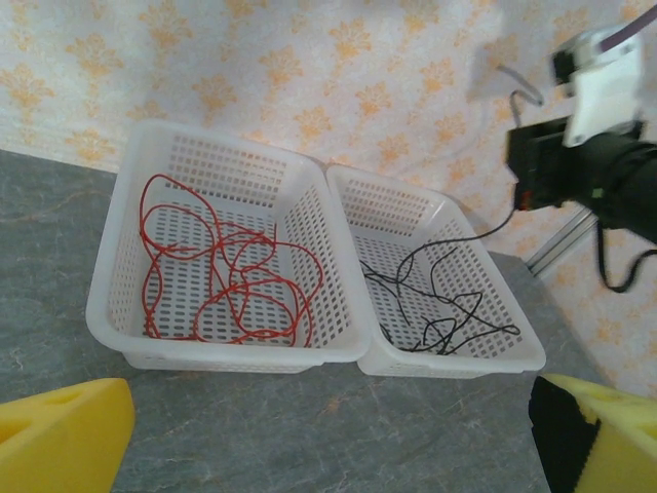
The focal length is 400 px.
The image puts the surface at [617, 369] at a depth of 30.0 inches.
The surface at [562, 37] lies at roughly 22.2 inches from the camera.
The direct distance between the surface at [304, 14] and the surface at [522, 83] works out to 13.6 inches.
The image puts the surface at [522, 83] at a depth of 23.8 inches.
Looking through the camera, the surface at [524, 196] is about 13.2 inches away.
